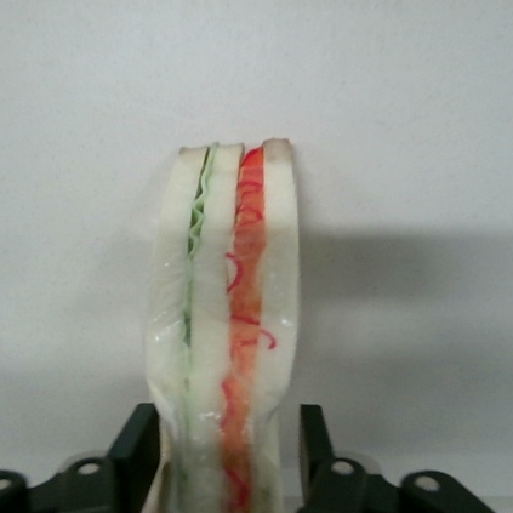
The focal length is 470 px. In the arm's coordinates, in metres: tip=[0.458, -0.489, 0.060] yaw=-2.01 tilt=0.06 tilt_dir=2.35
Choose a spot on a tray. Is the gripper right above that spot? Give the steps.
Tray: at (457, 124)
Where the gripper would land: (231, 426)
Offset right in the image: about 0.090 m
Offset up in the image: about 0.104 m
Image right, in the arm's axes = (cos(yaw), sin(yaw)) = (cos(-2.01), sin(-2.01)) = (-0.425, -0.905)
Image up, in the arm's axes = (-sin(yaw), cos(yaw)) = (0.905, -0.425)
Move = offset right * image right + offset up * image up = 0.090 * (-0.425, -0.905) + 0.104 * (0.905, -0.425) = (0.056, -0.126) m
New position = tip + move = (0.458, -0.489) + (0.056, -0.126) = (0.514, -0.615) m
Length of the move = sqrt(0.056^2 + (-0.126)^2) = 0.138 m
Lined up (within 0.02 m)? 0.138 >= 0.02, so no
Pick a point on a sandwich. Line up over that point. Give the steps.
Sandwich: at (227, 366)
Where the gripper would land: (231, 426)
Offset right in the image: about 0.001 m
Offset up in the image: about 0.030 m
Image right, in the arm's axes = (cos(yaw), sin(yaw)) = (cos(-2.01), sin(-2.01)) = (-0.425, -0.905)
Image up, in the arm's axes = (-sin(yaw), cos(yaw)) = (0.905, -0.425)
Move = offset right * image right + offset up * image up = 0.001 * (-0.425, -0.905) + 0.030 * (0.905, -0.425) = (0.027, -0.014) m
New position = tip + move = (0.458, -0.489) + (0.027, -0.014) = (0.485, -0.503) m
Length of the move = sqrt(0.027^2 + (-0.014)^2) = 0.030 m
Lined up to begin with (within 0.02 m)? 0.030 >= 0.02, so no
